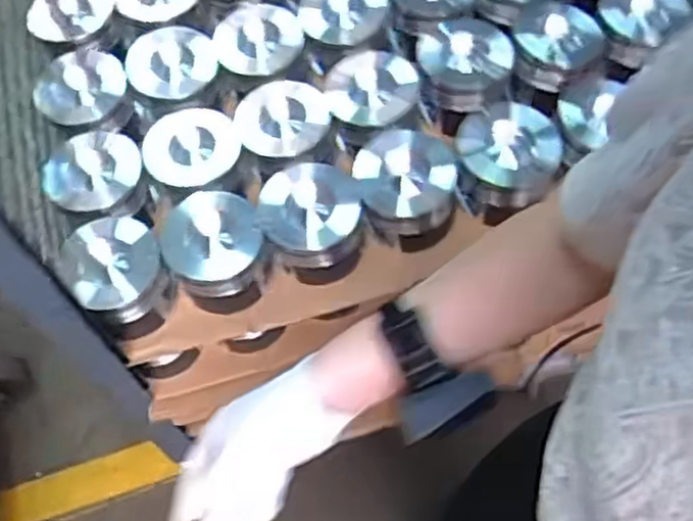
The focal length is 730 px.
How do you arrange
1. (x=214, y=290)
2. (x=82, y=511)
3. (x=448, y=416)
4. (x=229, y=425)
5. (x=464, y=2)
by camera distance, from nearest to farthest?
(x=448, y=416), (x=229, y=425), (x=214, y=290), (x=464, y=2), (x=82, y=511)

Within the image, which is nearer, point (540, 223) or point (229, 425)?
point (540, 223)

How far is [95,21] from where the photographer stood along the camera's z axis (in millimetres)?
1012

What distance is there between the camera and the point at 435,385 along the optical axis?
507 mm

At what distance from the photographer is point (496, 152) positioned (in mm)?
852

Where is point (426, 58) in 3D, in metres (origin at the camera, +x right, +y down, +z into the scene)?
(0.103, -0.262, 0.954)

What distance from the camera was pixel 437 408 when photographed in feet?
1.634

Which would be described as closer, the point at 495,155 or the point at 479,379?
the point at 479,379

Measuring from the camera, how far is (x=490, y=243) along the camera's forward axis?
515mm

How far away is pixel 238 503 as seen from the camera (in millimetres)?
569

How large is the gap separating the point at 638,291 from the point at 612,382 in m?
0.044

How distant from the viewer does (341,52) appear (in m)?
0.938

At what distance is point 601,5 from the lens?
3.203 feet

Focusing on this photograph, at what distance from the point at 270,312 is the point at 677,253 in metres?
0.624

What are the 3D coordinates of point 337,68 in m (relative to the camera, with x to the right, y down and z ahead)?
(-0.012, -0.249, 0.954)

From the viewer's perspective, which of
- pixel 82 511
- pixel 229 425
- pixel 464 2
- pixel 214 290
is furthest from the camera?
pixel 82 511

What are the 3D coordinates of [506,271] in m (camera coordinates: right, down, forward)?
(0.109, 0.007, 0.502)

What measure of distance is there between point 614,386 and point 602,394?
1.3 centimetres

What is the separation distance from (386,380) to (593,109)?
19.46 inches

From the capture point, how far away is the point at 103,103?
0.944 m

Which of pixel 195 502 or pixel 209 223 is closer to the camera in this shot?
pixel 195 502

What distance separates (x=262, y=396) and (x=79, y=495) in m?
1.112

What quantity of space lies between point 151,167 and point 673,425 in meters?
0.712
